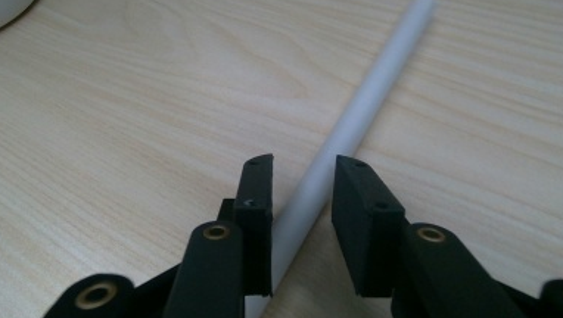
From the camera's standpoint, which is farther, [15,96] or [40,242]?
[15,96]

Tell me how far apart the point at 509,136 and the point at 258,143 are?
0.096 meters

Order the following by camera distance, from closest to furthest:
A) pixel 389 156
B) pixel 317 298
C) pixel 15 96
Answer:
1. pixel 317 298
2. pixel 389 156
3. pixel 15 96

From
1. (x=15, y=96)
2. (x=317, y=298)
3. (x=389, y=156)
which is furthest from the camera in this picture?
(x=15, y=96)

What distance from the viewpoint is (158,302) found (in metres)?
0.061

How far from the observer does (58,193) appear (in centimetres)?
12.3

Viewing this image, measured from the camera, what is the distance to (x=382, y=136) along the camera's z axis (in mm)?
127

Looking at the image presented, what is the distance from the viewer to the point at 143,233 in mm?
114

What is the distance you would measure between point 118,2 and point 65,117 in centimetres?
7.8

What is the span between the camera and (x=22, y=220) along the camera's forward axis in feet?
0.389

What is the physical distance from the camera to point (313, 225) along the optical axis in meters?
0.101

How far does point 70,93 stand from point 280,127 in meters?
0.102

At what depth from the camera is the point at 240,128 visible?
132mm

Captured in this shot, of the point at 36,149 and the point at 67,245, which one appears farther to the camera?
the point at 36,149

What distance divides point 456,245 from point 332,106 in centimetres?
8.2

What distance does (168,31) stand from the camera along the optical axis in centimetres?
16.2

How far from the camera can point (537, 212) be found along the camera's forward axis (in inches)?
4.33

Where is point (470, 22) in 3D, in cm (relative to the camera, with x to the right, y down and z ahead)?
(8.9, -6.4, 15.2)

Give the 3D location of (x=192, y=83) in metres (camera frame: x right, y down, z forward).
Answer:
(-0.041, -0.035, 0.145)

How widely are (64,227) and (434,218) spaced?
0.437ft

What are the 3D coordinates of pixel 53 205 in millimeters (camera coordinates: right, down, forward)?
(-88, 18, 121)

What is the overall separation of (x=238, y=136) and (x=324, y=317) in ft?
0.240

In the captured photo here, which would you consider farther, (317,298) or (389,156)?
(389,156)
